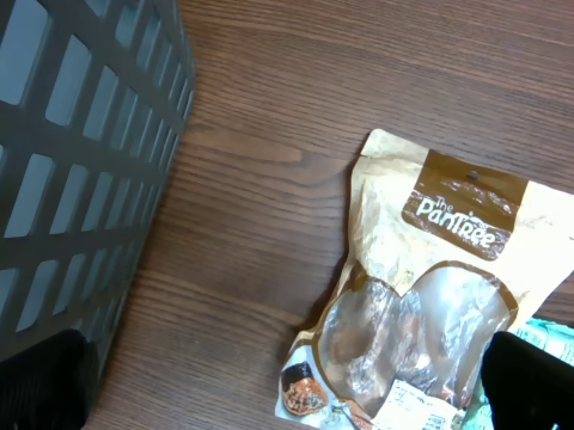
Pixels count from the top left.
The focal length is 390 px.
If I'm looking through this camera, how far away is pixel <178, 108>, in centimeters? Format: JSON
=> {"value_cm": 26.8}
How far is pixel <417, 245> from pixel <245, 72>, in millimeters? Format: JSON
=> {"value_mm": 185}
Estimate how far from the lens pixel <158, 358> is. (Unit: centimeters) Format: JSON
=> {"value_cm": 30.1}
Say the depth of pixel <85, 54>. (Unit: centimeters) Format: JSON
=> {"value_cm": 13.9}
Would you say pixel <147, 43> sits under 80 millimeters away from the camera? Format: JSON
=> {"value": false}
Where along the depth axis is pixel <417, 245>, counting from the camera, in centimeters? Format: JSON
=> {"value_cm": 26.7}
